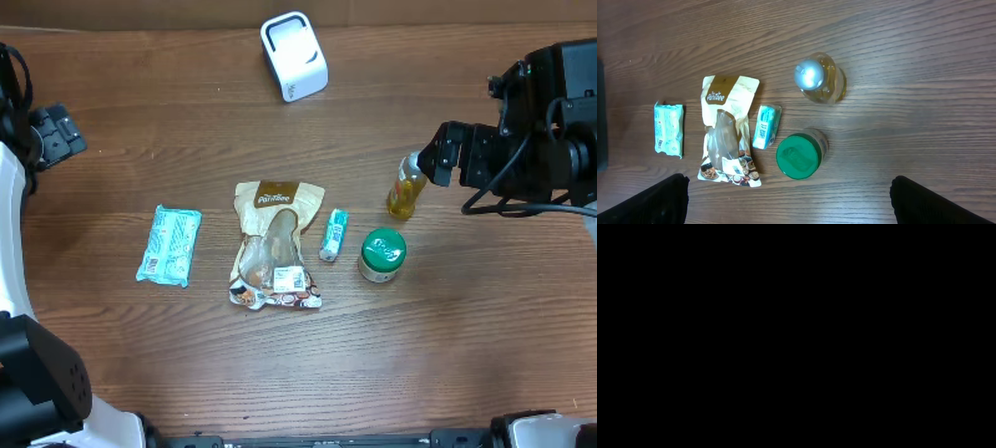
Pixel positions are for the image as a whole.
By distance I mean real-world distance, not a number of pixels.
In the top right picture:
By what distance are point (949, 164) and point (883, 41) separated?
8.40 inches

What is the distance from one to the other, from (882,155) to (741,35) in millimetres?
348

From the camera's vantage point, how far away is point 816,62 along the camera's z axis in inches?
7.83

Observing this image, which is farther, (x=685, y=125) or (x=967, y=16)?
(x=685, y=125)

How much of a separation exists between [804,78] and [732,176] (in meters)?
0.28

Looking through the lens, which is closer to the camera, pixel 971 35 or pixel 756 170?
pixel 971 35

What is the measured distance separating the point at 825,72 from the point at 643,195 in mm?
178

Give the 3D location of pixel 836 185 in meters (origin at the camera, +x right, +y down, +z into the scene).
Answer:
(0.074, 0.133, 0.361)

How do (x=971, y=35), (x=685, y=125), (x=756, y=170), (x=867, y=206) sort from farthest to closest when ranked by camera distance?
1. (x=685, y=125)
2. (x=756, y=170)
3. (x=867, y=206)
4. (x=971, y=35)

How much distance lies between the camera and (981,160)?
28.9 cm

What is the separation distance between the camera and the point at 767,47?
15.48 inches

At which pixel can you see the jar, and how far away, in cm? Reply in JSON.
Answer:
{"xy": [798, 156], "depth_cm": 29.4}

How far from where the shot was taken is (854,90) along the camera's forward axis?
0.34 meters

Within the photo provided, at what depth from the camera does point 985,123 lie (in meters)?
0.28

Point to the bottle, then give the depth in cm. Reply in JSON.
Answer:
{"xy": [820, 77], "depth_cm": 19.9}

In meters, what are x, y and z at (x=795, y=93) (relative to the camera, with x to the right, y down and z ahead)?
(0.002, -0.034, 0.378)

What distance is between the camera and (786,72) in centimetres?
38.2

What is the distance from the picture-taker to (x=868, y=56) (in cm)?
33.3

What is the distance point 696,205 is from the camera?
18.65 inches
